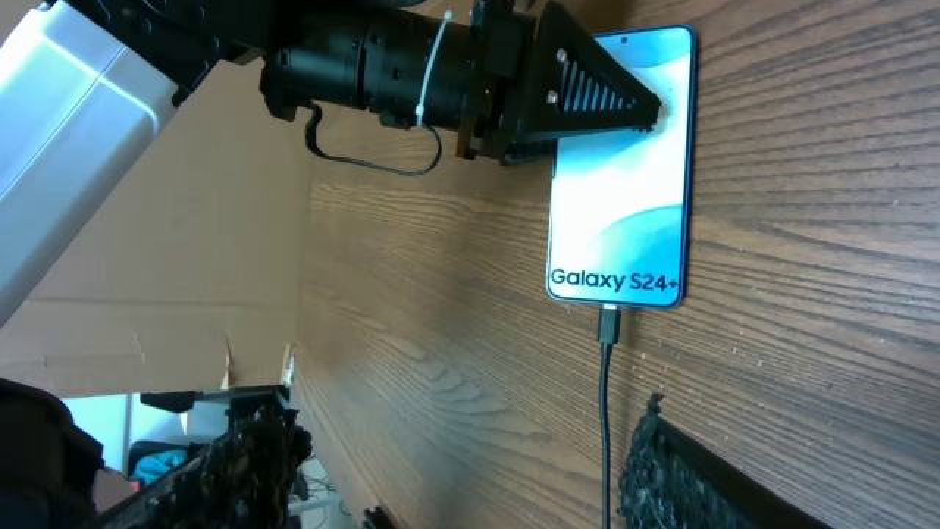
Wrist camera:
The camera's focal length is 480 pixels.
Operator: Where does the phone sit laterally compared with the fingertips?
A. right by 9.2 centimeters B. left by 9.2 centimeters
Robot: A
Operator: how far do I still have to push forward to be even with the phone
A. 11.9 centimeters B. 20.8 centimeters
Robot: B
